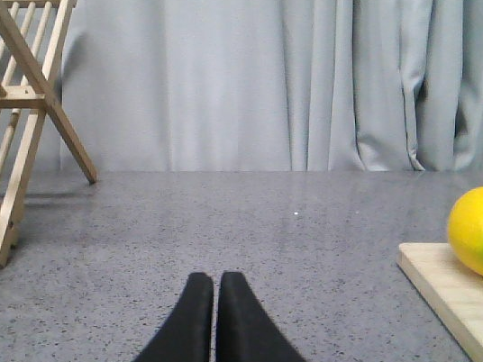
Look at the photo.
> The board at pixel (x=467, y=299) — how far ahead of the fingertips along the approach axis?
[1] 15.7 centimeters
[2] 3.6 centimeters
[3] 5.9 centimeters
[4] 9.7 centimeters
1
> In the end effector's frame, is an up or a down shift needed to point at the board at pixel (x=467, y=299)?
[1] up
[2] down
2
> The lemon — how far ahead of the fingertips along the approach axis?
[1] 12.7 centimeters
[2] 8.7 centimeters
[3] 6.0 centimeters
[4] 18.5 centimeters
4
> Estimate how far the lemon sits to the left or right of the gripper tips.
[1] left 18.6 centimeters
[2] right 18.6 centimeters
2
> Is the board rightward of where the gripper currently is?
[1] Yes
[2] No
1
